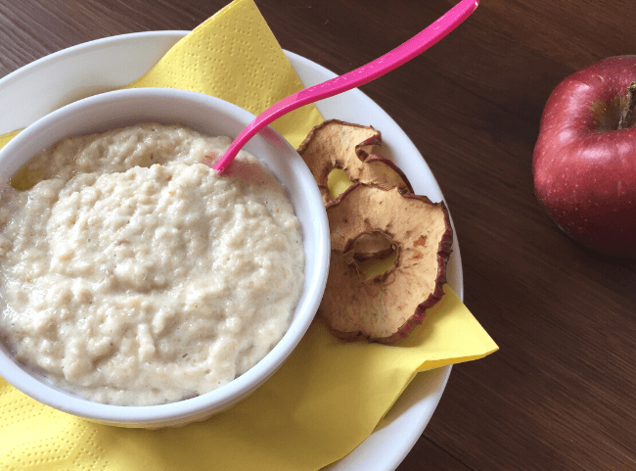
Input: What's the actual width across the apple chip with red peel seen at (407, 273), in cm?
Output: around 5.8 cm
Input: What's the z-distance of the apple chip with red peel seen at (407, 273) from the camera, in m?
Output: around 0.330 m
